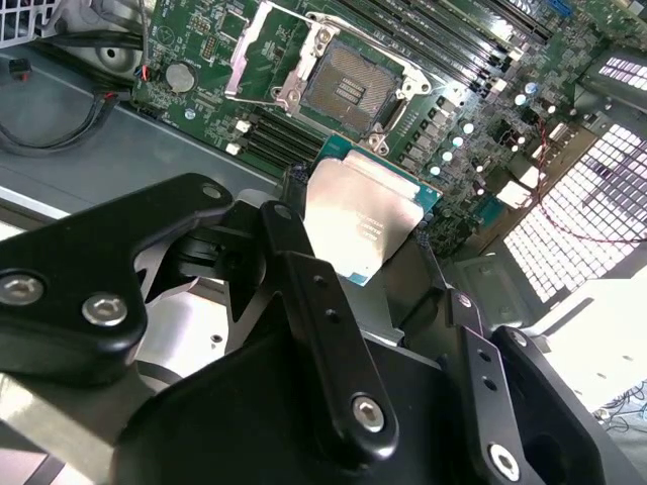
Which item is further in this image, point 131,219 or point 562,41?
point 562,41

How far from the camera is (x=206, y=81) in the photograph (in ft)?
0.963

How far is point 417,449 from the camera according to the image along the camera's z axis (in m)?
0.071

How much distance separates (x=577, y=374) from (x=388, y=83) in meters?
0.469

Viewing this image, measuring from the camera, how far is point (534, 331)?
24.9 centimetres

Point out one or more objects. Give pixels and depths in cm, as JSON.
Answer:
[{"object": "cpu cover", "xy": [242, 55], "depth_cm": 23.4}]

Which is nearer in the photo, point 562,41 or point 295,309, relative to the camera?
point 295,309

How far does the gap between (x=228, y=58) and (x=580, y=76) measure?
255mm

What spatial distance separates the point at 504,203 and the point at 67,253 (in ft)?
1.095

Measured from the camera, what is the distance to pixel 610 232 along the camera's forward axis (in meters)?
0.241

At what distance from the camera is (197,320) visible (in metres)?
0.411

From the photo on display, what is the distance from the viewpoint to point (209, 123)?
0.312 metres

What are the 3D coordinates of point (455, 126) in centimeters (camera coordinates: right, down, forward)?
(10.4, -8.8, 31.1)

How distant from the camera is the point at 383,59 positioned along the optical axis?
0.925 feet

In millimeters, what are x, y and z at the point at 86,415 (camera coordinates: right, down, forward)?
(-35, 27, 59)

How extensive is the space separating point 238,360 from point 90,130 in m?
0.241

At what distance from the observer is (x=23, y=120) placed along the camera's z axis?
240 mm

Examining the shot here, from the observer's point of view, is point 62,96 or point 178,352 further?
point 178,352
